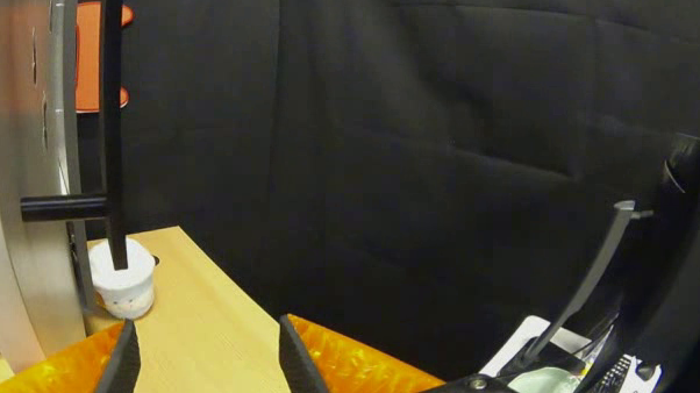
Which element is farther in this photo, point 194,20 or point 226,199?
point 226,199

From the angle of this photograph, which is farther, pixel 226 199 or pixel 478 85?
pixel 226 199

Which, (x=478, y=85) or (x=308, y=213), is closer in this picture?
(x=478, y=85)

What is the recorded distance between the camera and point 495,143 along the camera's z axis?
2.421ft

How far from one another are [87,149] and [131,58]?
263 mm

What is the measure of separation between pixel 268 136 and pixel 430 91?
0.537m

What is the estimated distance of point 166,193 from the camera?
34.73 inches

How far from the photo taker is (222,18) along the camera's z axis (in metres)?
0.826

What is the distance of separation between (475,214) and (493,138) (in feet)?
0.587

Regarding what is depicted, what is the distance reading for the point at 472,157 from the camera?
2.542 ft

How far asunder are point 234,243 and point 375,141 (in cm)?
58.6

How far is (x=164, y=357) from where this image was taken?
0.504 m

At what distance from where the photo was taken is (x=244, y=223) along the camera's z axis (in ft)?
3.767

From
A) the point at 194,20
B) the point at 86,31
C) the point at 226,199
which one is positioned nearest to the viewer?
the point at 86,31

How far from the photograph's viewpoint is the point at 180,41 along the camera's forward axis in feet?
2.477

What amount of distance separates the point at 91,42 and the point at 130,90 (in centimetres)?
16.4

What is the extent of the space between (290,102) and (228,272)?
65.5 cm

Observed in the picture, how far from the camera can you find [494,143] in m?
0.738

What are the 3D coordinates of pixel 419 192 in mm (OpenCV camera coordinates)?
(164, -7, 864)

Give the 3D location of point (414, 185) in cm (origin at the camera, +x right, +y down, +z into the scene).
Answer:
(15.3, -2.5, 86.6)

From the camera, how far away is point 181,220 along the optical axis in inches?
37.60

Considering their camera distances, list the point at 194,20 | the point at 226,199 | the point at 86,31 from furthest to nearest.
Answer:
the point at 226,199 → the point at 194,20 → the point at 86,31

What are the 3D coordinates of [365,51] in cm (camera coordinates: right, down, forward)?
(6.1, -39.4, 86.7)
